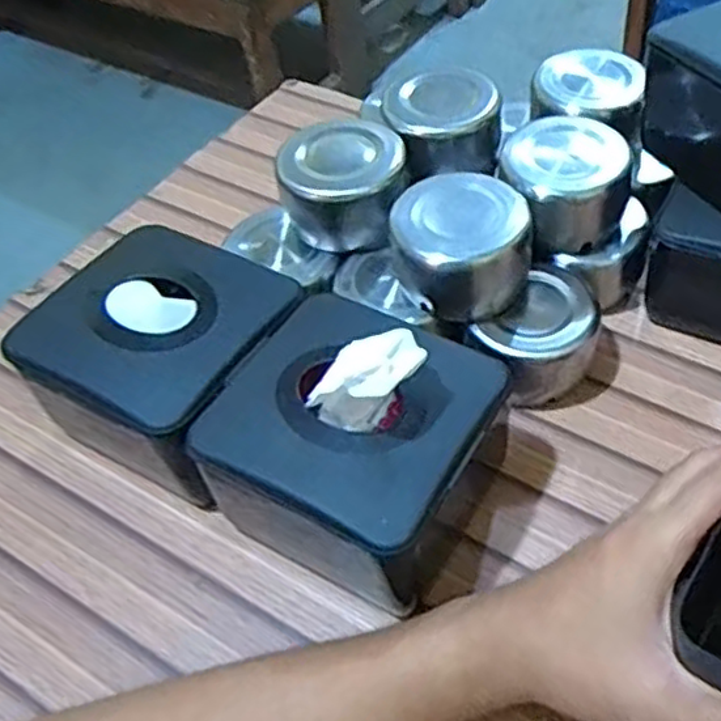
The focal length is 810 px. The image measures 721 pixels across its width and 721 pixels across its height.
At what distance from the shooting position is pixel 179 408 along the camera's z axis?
0.42m

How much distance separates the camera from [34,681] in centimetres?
43.8

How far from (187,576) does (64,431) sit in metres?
0.14

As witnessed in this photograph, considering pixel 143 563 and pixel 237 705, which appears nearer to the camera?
pixel 237 705

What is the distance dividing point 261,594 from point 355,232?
21.9cm

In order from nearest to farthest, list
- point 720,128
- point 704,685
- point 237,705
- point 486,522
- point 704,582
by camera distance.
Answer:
point 704,685, point 237,705, point 704,582, point 486,522, point 720,128

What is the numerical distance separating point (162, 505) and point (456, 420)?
192mm

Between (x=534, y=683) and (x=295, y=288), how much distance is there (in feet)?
0.79

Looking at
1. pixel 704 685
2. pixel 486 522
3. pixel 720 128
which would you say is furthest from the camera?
pixel 720 128

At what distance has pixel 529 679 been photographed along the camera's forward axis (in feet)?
1.14

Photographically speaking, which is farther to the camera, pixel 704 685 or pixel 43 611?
pixel 43 611

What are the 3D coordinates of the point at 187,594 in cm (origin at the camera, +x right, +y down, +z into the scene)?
(-8.6, 11.8, 45.1)

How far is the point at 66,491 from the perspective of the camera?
503mm

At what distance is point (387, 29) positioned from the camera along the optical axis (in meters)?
1.99

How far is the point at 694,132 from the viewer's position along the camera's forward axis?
0.50m

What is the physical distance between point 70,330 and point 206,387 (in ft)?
0.28

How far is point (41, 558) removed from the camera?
479mm

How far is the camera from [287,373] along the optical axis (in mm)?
418

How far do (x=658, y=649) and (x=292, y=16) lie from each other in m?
1.58

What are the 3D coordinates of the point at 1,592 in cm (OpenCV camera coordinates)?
(-18.4, 11.8, 47.3)

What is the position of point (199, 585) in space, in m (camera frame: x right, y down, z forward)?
(-0.080, 0.115, 0.454)

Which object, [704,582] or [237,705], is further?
[704,582]

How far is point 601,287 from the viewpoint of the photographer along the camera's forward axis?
20.05 inches
